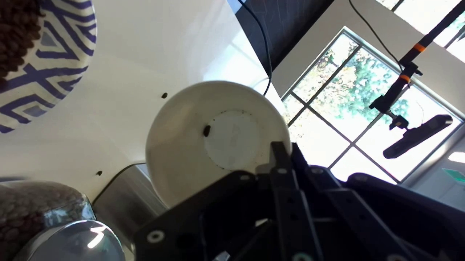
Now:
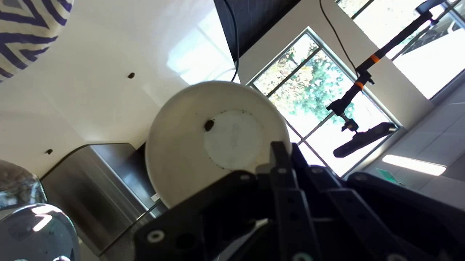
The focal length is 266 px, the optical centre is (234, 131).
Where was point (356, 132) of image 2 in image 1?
[406, 129]
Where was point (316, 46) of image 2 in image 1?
[356, 45]
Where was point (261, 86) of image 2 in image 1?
[302, 93]
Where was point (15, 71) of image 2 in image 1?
[55, 102]
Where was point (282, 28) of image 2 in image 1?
[317, 32]
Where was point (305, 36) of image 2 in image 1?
[342, 37]
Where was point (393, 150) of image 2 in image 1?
[460, 146]
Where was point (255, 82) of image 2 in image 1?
[294, 90]
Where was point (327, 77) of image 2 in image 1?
[372, 76]
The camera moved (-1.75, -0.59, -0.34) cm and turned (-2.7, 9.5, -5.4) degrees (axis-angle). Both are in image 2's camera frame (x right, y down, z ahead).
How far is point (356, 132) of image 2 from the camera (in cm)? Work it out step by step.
Same point in image 1: (406, 129)
Lens distortion: small
Without the rotation = (406, 129) rotated by (2.7, -9.5, 5.4) degrees = (349, 130)
Shift in x = 349 - 356 = -7 px, too small to triangulate
Estimated depth ~ 71.1 cm
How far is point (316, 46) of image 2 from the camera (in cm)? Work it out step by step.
Same point in image 1: (356, 45)
Lens distortion: small
Without the rotation = (356, 45) rotated by (2.7, -9.5, 5.4) degrees = (315, 46)
Shift in x = 315 - 316 = -1 px, too small to triangulate
Estimated depth ~ 383.7 cm
